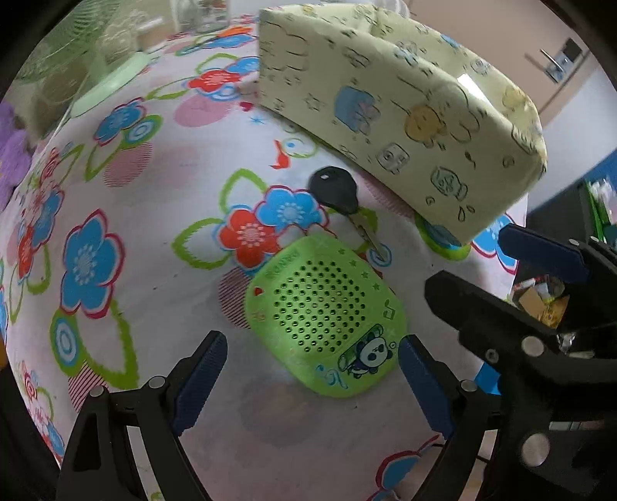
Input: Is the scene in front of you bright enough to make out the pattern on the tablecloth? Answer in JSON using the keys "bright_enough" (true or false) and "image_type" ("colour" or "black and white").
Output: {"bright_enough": true, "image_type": "colour"}
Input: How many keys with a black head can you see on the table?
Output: There is one key with a black head on the table.
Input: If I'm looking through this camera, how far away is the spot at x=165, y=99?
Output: Around 17.4 centimeters.
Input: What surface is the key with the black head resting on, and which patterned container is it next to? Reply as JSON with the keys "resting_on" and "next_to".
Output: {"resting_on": "floral tablecloth", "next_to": "cream box with cartoon drawings"}
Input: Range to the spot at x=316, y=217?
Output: Around 14.9 centimeters.
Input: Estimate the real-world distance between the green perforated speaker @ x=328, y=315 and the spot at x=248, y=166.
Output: Around 11.7 centimeters.
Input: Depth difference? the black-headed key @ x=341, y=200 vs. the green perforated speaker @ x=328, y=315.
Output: Around 2.4 centimeters.
